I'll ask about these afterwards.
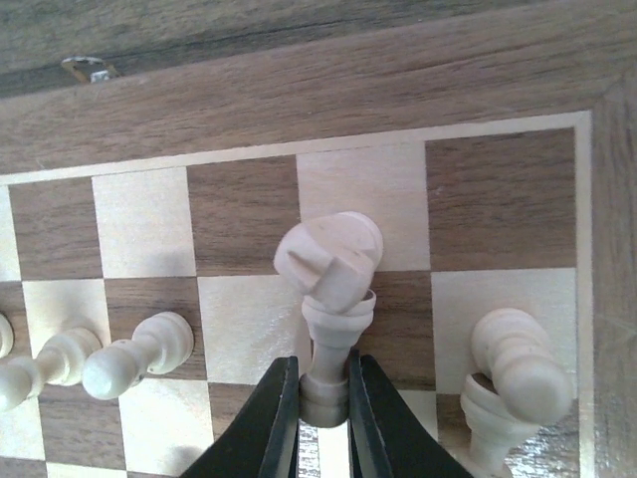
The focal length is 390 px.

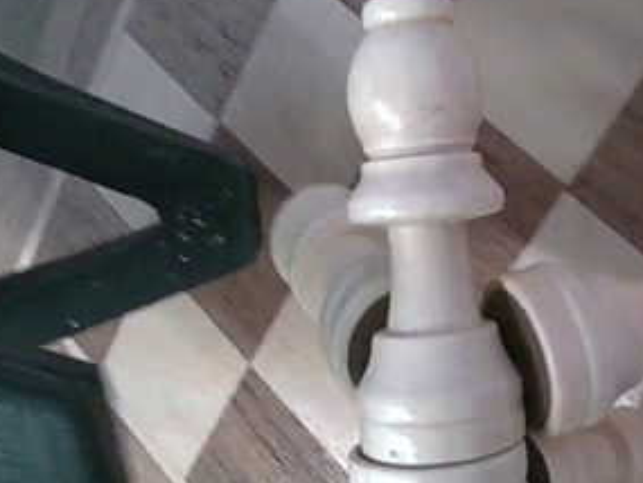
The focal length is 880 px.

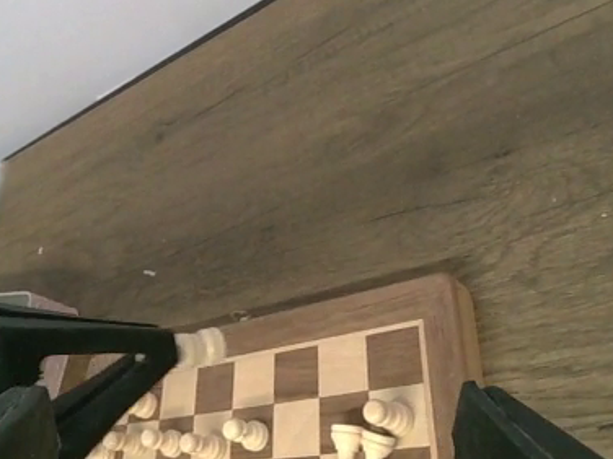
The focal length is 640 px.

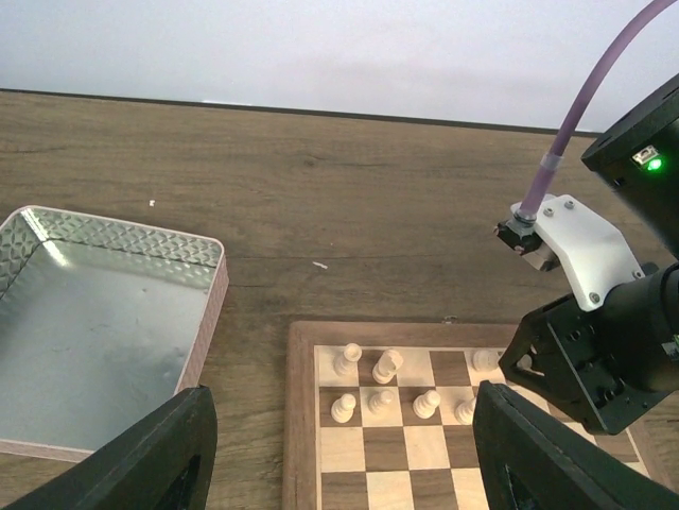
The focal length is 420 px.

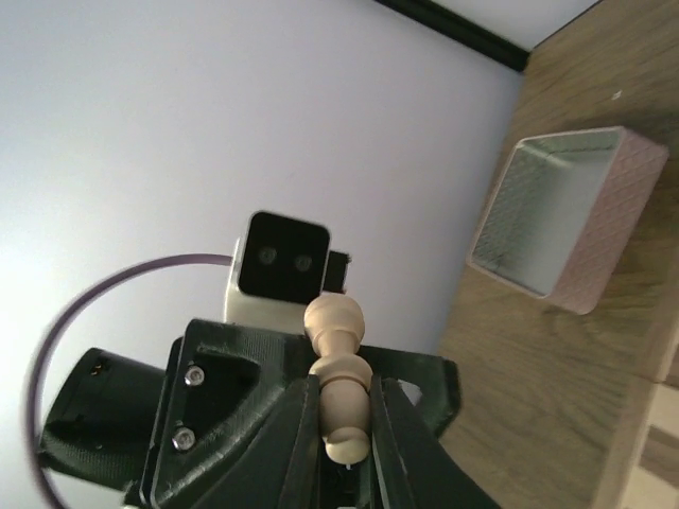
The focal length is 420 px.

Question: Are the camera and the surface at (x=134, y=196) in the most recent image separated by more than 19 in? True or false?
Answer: True

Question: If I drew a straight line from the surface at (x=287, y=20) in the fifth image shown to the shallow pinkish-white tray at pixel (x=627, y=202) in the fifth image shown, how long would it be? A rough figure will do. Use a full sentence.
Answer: The straight-line distance between the surface at (x=287, y=20) in the fifth image shown and the shallow pinkish-white tray at pixel (x=627, y=202) in the fifth image shown is 22 in.

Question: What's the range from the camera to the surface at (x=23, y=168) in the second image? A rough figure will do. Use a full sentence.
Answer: The surface at (x=23, y=168) in the second image appears at a camera distance of 8 in.

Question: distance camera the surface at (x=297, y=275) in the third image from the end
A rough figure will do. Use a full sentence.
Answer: From the lens, the surface at (x=297, y=275) in the third image from the end is about 17 in away.

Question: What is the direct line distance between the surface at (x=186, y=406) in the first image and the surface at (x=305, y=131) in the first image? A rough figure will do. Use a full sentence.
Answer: The surface at (x=186, y=406) in the first image and the surface at (x=305, y=131) in the first image are 3 in apart.

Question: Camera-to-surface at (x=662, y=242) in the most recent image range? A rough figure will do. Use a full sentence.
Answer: The surface at (x=662, y=242) in the most recent image appears at a camera distance of 14 in.

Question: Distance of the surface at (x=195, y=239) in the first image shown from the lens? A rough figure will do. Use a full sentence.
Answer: Along the camera's viewing axis, the surface at (x=195, y=239) in the first image shown is 4 in out.

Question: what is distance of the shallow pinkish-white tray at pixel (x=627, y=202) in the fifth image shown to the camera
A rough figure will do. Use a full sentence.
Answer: The shallow pinkish-white tray at pixel (x=627, y=202) in the fifth image shown appears at a camera distance of 15 in.

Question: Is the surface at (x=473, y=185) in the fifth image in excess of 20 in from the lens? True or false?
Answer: True

